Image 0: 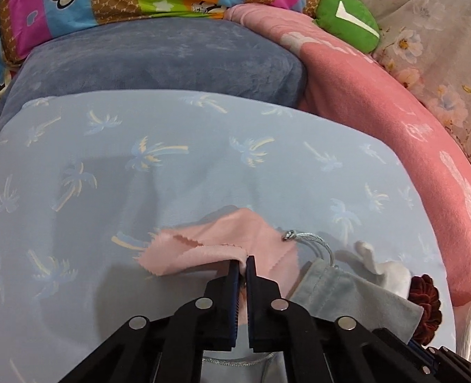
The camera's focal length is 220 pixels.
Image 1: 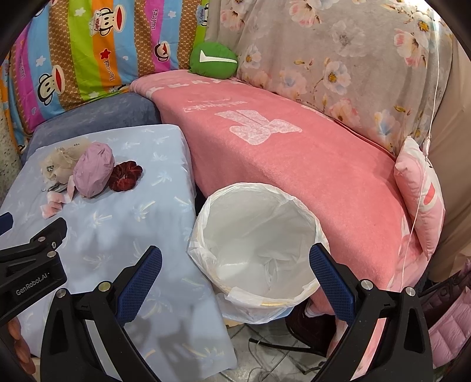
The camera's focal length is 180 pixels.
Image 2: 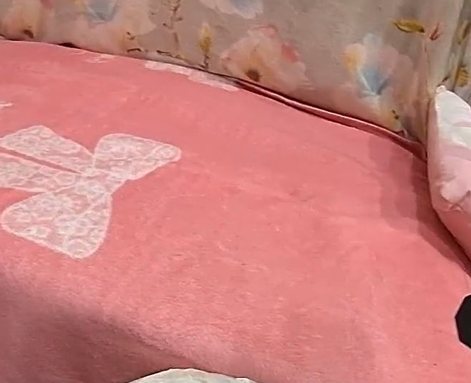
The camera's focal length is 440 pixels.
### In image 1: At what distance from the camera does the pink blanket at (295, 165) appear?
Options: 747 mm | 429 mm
429 mm

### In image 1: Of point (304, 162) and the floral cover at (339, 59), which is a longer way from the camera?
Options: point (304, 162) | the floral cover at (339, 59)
the floral cover at (339, 59)

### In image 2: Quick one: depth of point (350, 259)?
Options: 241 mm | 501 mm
501 mm

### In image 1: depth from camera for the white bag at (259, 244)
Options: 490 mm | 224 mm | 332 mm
490 mm

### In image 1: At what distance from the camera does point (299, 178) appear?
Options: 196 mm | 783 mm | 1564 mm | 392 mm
392 mm

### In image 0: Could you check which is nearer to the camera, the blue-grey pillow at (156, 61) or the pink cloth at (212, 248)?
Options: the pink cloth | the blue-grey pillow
the pink cloth

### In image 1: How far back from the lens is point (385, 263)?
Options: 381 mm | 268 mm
268 mm

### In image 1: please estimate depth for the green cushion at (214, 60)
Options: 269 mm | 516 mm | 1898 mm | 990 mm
990 mm

